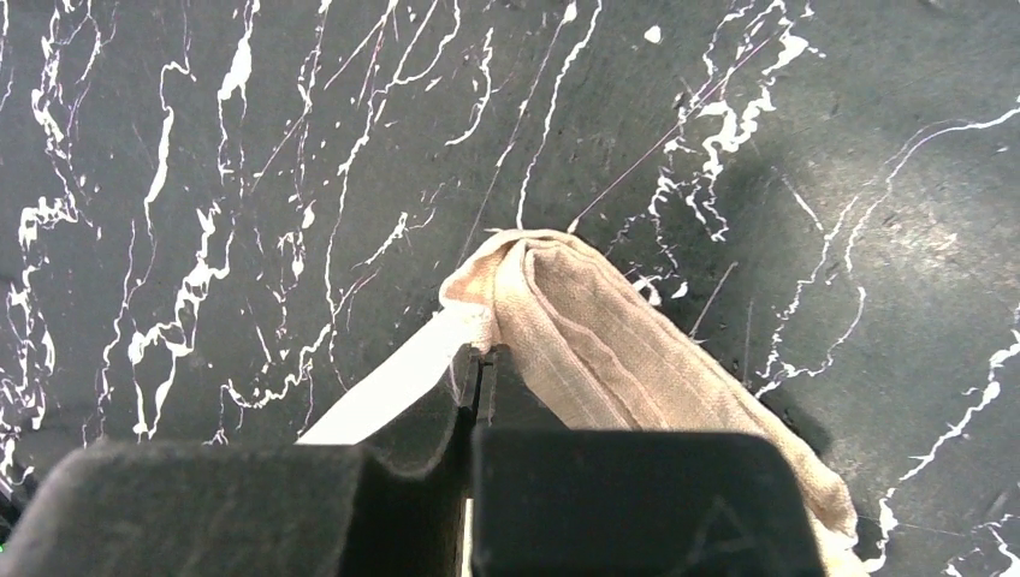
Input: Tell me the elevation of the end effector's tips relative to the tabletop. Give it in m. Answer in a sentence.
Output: I'd estimate 0.037 m.
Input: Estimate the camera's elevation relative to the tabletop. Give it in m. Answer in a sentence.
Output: The camera is at 0.165 m.
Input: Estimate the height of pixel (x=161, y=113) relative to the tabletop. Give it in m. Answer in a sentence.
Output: Its height is 0.000 m.
